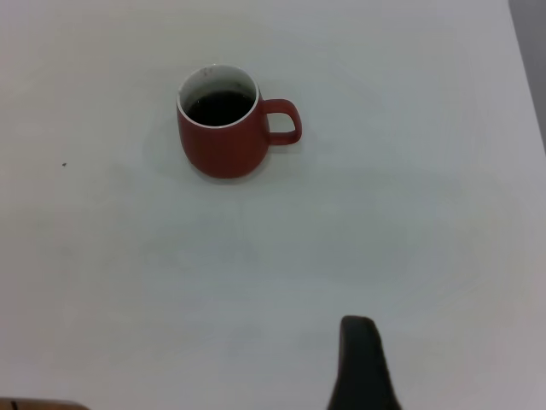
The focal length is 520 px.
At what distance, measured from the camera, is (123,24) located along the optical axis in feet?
2.259

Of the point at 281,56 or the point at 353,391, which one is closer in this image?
the point at 353,391

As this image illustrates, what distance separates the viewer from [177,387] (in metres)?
0.462

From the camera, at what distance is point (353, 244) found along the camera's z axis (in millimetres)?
529

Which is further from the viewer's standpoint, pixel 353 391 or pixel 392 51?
pixel 392 51

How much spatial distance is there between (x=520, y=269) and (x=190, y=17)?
504 mm

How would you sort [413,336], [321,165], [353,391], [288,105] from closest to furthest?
[353,391], [413,336], [288,105], [321,165]

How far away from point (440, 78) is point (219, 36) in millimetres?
283

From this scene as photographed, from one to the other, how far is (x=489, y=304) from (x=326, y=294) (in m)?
0.154

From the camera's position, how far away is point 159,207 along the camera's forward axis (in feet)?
1.810

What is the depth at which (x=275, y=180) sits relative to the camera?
0.568 m

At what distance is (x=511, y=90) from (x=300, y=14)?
28.2 cm

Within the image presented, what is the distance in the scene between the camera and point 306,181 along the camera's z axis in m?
0.567

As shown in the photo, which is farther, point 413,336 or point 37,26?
point 37,26

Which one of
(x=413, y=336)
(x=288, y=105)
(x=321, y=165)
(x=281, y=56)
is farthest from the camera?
(x=281, y=56)

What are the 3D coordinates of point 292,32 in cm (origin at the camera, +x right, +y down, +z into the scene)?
(3.1, -23.0, 67.9)

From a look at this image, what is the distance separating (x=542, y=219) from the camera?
0.541 m

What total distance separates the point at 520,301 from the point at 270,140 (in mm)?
299

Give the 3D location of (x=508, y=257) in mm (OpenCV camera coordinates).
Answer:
(239, 48, 520)

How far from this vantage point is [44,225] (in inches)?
21.39

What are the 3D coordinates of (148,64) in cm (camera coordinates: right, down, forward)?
(-15.1, -18.1, 65.3)

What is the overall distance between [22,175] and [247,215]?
9.95 inches

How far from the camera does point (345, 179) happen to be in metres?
0.567
